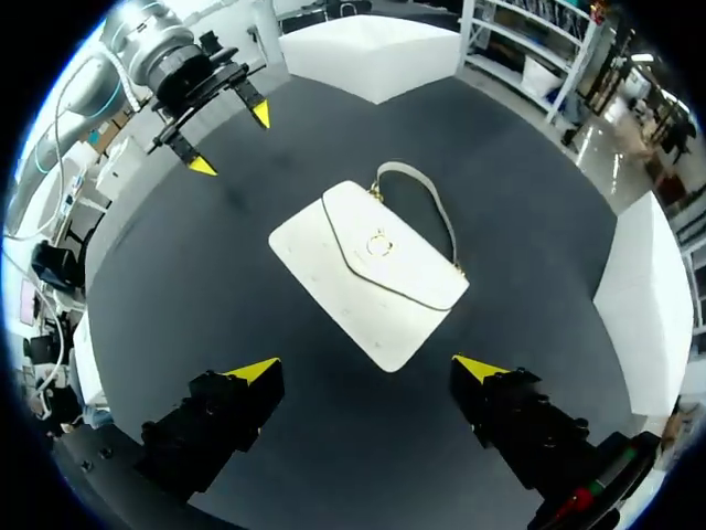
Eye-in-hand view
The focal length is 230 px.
[request] How much distance lies between pixel (x=498, y=289) and the bag at (x=370, y=271), point to point?
[a] 33.4 cm
[b] 18.1 cm
[reply] b
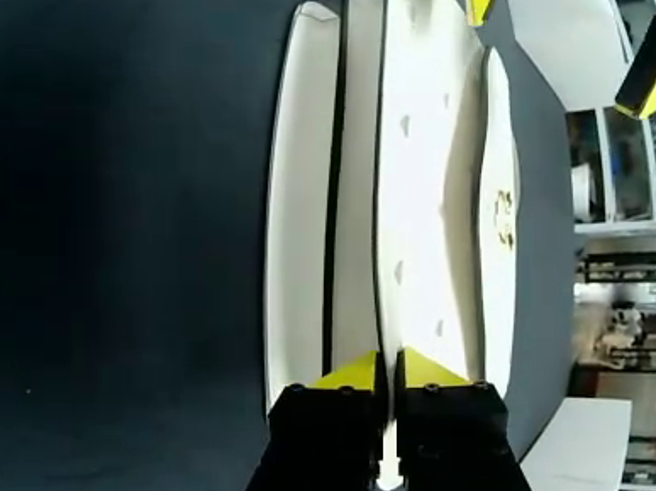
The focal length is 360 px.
[request] How much distance lies between the bag at (x=422, y=166) and pixel (x=631, y=209), point to point?
[a] 257.8 cm
[b] 148.5 cm
[reply] a
